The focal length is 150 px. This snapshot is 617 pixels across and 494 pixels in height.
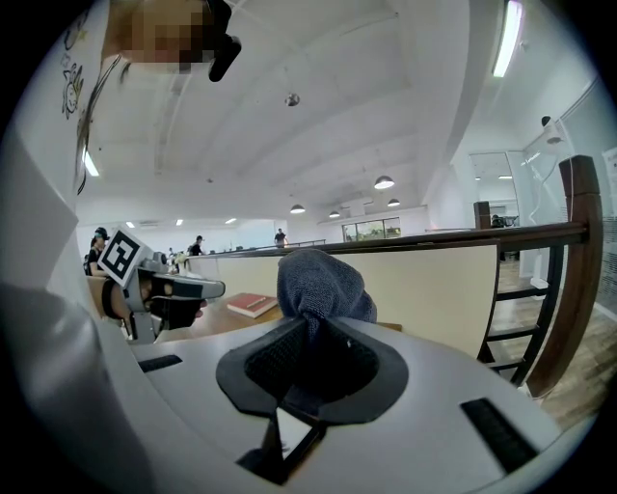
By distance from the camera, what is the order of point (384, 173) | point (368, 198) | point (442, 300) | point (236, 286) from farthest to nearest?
point (368, 198) → point (384, 173) → point (236, 286) → point (442, 300)

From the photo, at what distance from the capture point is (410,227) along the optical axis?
15.358 feet

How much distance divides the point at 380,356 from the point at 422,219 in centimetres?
580.3

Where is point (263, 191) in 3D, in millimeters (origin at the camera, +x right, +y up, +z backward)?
(-1944, 2013, -5084)

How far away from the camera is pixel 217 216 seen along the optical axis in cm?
437.8

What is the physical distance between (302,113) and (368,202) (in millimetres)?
4102

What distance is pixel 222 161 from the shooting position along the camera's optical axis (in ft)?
10.838

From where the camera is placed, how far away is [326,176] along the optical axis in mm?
4656

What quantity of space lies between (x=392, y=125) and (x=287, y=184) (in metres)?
3.789

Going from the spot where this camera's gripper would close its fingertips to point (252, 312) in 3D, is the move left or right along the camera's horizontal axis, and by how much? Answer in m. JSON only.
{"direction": "left", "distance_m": 0.280}

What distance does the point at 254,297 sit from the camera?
0.759m

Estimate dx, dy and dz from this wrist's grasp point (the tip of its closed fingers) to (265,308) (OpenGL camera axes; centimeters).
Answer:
(-23.4, -25.1, -54.2)

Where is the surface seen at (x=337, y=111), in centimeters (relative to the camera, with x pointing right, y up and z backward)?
(44.1, 266.2, -226.8)

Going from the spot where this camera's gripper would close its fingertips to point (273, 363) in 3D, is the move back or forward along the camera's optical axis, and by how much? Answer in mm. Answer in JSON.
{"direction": "back", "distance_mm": 39}

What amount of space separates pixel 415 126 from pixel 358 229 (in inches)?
158.88

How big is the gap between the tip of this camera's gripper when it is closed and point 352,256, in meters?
0.415

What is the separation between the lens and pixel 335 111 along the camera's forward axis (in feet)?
7.434

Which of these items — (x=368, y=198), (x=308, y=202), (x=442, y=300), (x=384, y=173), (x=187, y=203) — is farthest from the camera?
(x=308, y=202)

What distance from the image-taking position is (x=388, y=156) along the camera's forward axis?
3570 millimetres

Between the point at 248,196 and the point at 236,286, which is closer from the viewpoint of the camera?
the point at 236,286

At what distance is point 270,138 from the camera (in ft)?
9.462

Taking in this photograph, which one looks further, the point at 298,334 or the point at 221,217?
the point at 221,217

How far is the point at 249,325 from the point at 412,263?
642 mm

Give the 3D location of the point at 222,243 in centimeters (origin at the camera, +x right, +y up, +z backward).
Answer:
(-358.4, 6.4, -501.8)

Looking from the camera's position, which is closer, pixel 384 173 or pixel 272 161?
pixel 272 161

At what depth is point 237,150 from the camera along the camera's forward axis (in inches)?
120.92

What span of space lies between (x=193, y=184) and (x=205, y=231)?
1.780 metres
